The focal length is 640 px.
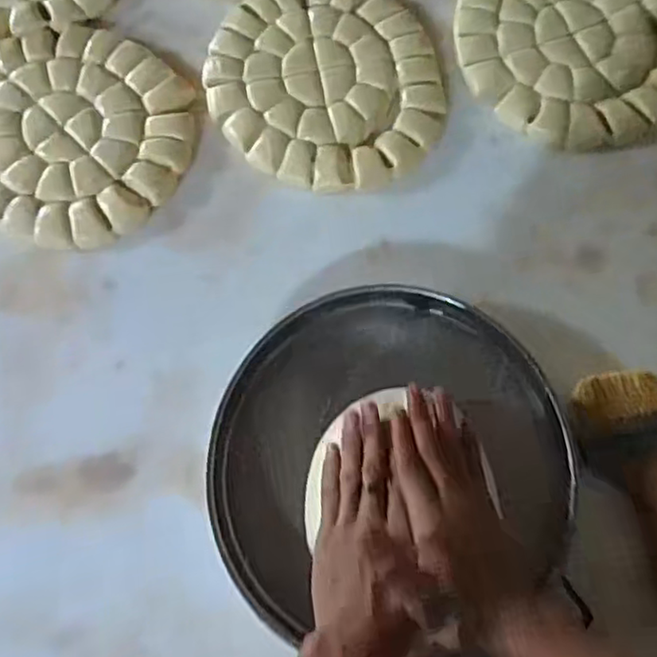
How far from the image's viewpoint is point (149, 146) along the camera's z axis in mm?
712

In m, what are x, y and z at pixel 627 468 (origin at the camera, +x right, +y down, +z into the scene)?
(0.274, 0.123, 0.595)

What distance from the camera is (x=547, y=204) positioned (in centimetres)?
68.7

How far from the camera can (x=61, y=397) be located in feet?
2.138

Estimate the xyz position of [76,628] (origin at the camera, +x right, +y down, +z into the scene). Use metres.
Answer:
(-0.219, 0.256, 0.617)

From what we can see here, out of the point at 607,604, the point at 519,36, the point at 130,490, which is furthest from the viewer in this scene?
the point at 519,36

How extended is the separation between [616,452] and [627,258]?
207 mm

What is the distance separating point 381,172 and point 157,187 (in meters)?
0.251

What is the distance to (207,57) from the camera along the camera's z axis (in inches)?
29.13

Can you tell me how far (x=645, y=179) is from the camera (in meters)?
0.675

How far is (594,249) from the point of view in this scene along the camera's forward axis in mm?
672

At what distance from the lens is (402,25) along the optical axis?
0.732 meters

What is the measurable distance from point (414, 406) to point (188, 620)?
11.24 inches

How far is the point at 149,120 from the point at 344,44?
24.9cm

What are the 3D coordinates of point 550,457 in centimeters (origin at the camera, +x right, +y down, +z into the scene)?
(20.1, 11.1, 58.9)

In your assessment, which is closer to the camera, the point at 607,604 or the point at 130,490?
the point at 607,604

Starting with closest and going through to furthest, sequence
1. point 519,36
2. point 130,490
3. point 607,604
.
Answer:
point 607,604 < point 130,490 < point 519,36

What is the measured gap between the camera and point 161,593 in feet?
2.065

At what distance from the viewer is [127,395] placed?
0.656 m

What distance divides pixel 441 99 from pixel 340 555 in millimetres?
484

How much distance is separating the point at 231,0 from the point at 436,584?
68.7cm

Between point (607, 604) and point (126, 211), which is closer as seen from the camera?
point (607, 604)

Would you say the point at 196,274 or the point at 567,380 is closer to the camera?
the point at 567,380
